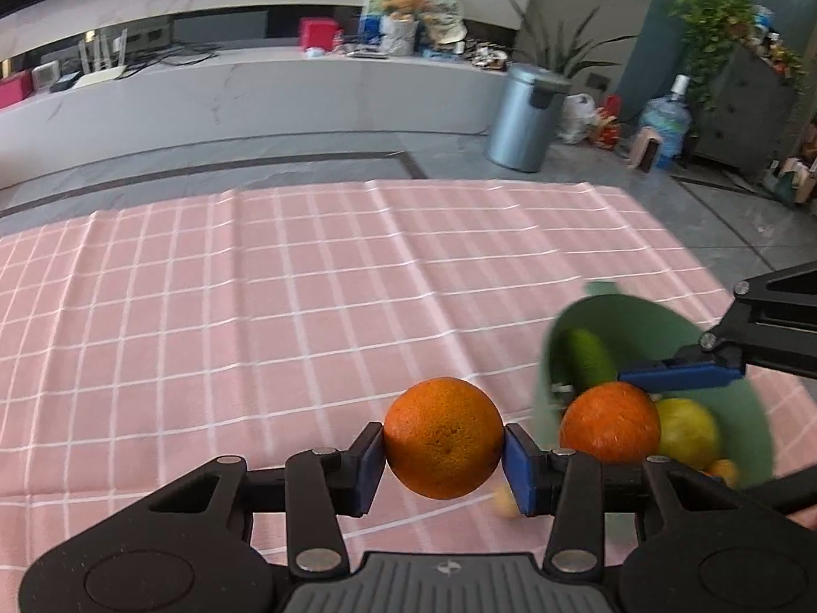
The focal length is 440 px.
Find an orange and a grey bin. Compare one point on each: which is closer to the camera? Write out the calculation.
Orange: at (444, 431), depth ≈ 13.9 cm
Grey bin: at (525, 122), depth ≈ 145.6 cm
Comparison: 13.9 < 145.6
Closer: orange
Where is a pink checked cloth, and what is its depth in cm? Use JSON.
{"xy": [149, 341], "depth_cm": 28.5}
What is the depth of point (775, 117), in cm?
225.9
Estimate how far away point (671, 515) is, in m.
0.07
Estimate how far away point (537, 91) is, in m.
1.36
